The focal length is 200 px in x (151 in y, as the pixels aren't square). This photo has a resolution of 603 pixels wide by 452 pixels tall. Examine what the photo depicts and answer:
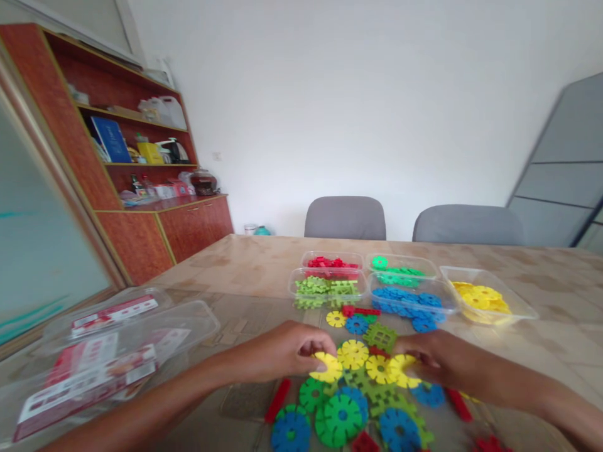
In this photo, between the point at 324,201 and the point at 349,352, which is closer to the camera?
the point at 349,352

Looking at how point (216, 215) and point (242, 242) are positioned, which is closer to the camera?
point (242, 242)

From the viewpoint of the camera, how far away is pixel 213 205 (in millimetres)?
1791

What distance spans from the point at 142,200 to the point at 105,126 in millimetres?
584

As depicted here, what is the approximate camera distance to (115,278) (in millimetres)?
1535

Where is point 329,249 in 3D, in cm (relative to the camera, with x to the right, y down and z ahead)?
(9.8, 10.7, 66.4)

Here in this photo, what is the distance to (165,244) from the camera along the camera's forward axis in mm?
1352

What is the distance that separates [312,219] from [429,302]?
2.406 feet

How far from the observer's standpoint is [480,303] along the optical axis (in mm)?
340

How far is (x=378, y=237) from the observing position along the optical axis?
98.0 centimetres

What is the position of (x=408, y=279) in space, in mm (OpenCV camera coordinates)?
(256, 171, 453)

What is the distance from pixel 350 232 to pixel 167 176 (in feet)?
5.33

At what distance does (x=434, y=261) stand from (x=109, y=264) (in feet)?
6.33

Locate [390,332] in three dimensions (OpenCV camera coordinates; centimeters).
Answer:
(15.3, 24.3, 33.2)

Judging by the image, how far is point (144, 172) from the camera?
61.10 inches

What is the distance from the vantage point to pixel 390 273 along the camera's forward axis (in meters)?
0.46

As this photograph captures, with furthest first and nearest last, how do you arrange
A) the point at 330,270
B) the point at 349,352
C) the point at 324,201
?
the point at 324,201 → the point at 330,270 → the point at 349,352

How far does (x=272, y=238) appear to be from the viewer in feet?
2.58

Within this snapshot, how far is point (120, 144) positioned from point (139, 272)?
43.69 inches

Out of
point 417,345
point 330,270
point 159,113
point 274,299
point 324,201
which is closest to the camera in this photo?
point 417,345

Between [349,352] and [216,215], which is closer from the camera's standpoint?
[349,352]

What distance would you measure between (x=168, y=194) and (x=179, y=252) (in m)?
0.69

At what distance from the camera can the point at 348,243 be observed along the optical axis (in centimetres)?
71.9
